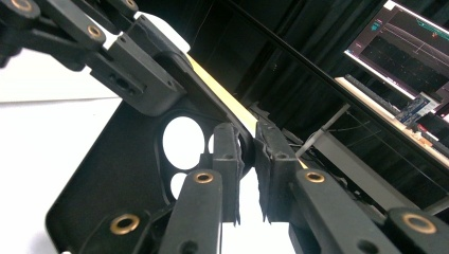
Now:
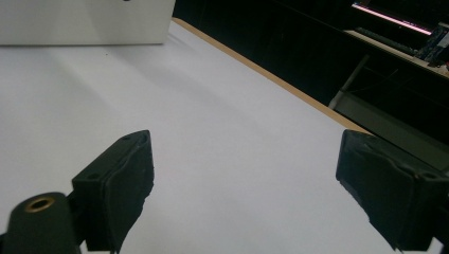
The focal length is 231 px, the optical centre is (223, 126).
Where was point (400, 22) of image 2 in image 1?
[385, 78]
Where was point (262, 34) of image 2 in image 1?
[255, 61]
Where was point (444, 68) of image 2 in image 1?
[419, 134]
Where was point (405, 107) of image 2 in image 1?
[375, 154]
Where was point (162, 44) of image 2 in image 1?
hidden
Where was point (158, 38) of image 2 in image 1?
hidden
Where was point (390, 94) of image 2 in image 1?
[364, 139]
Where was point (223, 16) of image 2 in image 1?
[220, 35]
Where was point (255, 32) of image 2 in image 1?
[249, 57]
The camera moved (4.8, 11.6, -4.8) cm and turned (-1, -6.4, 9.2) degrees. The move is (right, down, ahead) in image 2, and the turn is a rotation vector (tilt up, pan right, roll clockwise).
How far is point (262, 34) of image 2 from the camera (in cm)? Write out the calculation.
Same point in image 1: (255, 61)
Lens distortion: small
Corrected for the turn = (255, 61) rotated by (1, 6.4, -9.2) degrees = (270, 49)
Shift in y = 49 - 34 = 15 px
Pixels from centre = 49 - 126 = -77 px
Depth = (focal length × move down - pixels from centre × move ahead) / shift = (231 × 11.6 - (-77) × (-4.8)) / 15 = (2679.6 - 369.6) / 15 = 2310 / 15 = 154.0 cm
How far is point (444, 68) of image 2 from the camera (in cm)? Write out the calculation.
Same point in image 1: (419, 134)
Lens distortion: small
Corrected for the turn = (419, 134) rotated by (1, 6.4, -9.2) degrees = (467, 93)
Shift in y = 93 - 68 = 25 px
Pixels from centre = 93 - 126 = -33 px
Depth = (focal length × move down - pixels from centre × move ahead) / shift = (231 × 11.6 - (-33) × (-4.8)) / 25 = (2679.6 - 158.4) / 25 = 2521.2 / 25 = 100.8 cm
